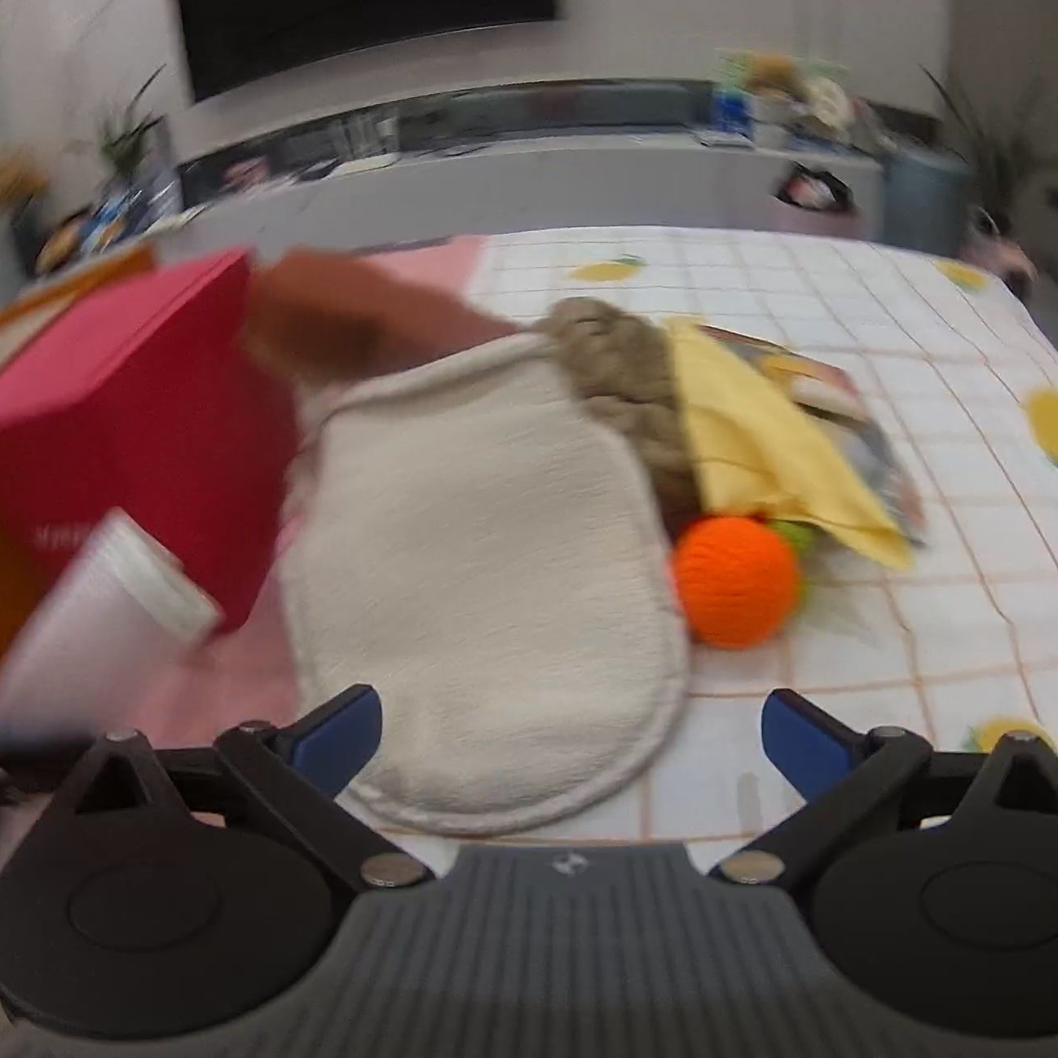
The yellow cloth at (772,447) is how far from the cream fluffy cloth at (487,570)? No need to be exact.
4 inches
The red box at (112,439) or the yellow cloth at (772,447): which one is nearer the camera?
the red box
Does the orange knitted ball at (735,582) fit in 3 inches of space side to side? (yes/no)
yes
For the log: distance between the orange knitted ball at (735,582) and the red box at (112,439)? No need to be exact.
8 inches
